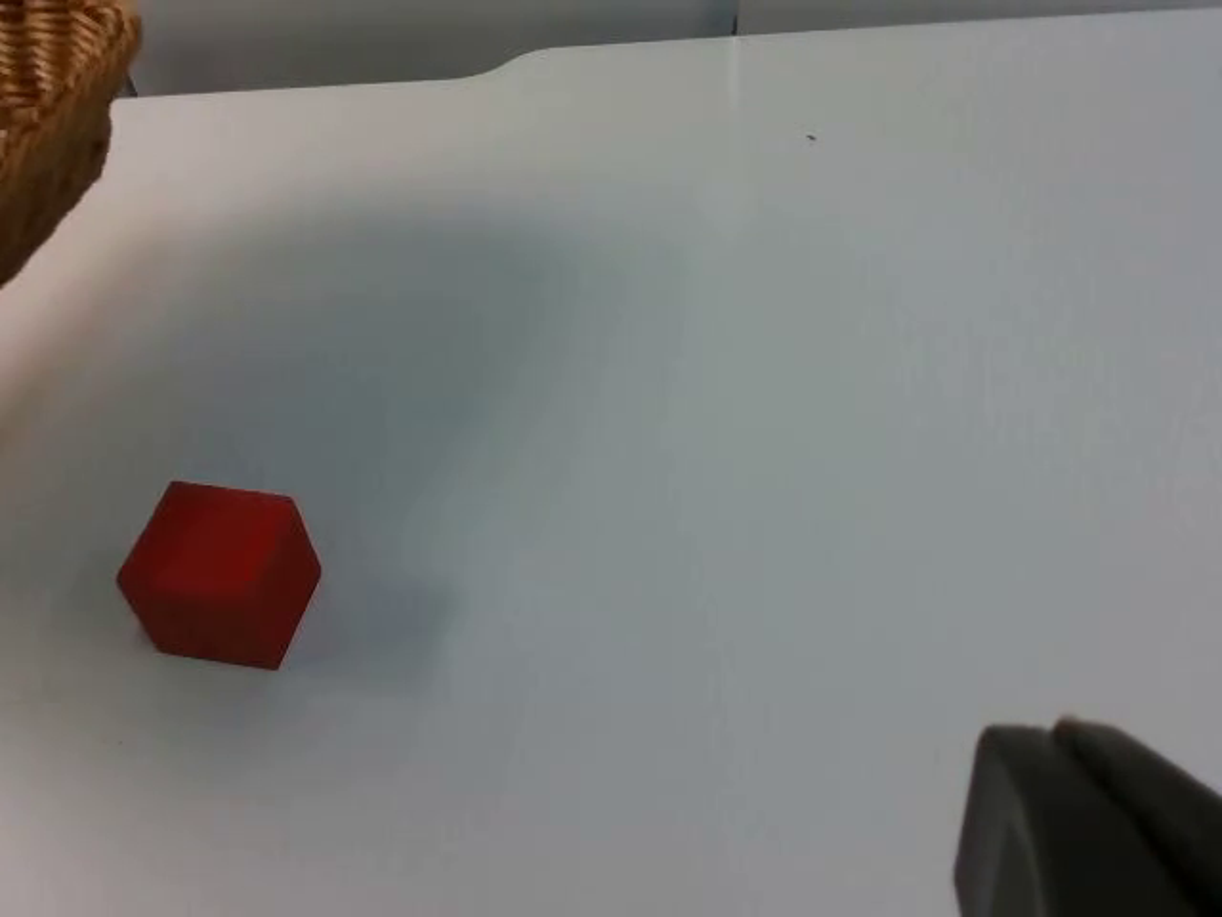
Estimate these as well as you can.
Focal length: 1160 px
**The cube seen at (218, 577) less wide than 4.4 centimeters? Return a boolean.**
False

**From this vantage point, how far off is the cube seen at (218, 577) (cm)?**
41.9 centimeters

